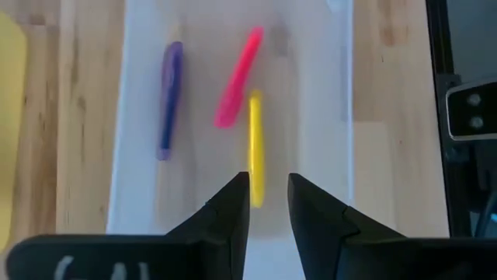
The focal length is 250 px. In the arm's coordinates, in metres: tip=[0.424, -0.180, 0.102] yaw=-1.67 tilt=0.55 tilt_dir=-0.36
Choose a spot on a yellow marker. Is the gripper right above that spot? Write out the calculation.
Yellow marker: pixel (256, 133)
Where the gripper would land: (246, 187)
Gap right in the picture ≈ 0.005 m
Gap up in the picture ≈ 0.040 m
Picture right, in the arm's axes = (cos(yaw), sin(yaw)) = (cos(-1.67), sin(-1.67)) = (-0.099, -0.995)
Picture up, in the arm's axes = (-sin(yaw), cos(yaw)) = (0.995, -0.099)
Move = gap right × picture right + gap up × picture up = 0.005 × (-0.099, -0.995) + 0.040 × (0.995, -0.099) = (0.039, -0.009) m
Goal = tip + move = (0.424, -0.180) + (0.039, -0.009) = (0.463, -0.189) m
Distance to move = √(0.039² + (-0.009)²) = 0.040 m
Lined up (within 0.02 m)? 0.040 ≥ 0.02, so no
